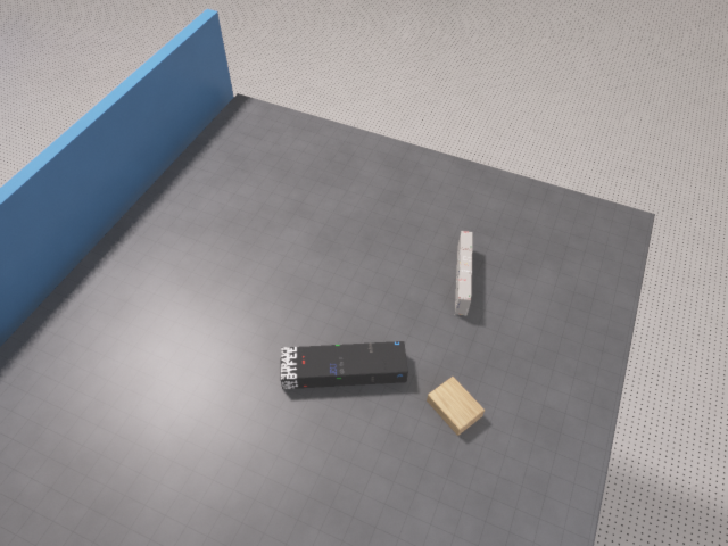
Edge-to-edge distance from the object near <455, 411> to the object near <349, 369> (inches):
1.3
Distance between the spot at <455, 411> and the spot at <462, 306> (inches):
5.6
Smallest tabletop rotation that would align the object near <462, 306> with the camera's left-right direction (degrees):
83
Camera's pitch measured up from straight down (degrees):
38
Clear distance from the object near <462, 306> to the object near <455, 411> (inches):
3.9
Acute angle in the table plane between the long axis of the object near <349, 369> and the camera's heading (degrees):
85
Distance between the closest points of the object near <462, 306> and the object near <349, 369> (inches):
3.5
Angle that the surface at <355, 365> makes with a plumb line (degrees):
90
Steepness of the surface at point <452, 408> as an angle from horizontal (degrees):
1
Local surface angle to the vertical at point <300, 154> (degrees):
90
